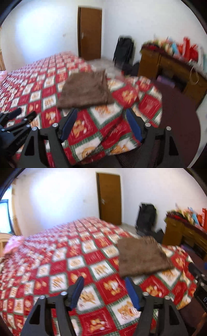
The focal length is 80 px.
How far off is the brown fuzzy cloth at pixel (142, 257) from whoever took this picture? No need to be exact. About 0.3 metres.
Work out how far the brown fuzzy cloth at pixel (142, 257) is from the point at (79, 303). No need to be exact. About 0.3 metres.
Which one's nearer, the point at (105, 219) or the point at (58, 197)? The point at (58, 197).
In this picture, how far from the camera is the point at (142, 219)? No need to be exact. About 1.7 metres.
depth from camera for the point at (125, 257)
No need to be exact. About 0.3 metres.
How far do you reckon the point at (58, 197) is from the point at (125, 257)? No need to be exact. About 2.5 metres.
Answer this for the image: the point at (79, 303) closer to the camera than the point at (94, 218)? Yes.
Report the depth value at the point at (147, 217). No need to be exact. About 1.5 metres.
